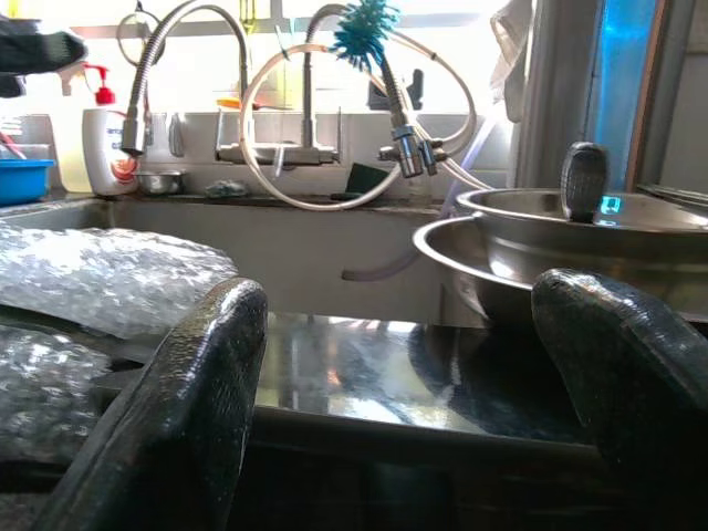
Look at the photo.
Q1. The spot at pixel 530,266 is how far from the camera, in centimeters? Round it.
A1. 19 cm

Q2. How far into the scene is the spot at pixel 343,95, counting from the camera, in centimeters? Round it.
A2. 66 cm

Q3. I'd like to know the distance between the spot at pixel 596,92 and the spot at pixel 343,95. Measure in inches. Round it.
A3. 16 in

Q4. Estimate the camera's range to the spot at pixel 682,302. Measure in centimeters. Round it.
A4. 17 cm

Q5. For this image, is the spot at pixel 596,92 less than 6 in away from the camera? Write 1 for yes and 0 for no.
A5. 0

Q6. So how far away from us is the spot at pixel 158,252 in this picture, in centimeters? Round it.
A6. 19 cm

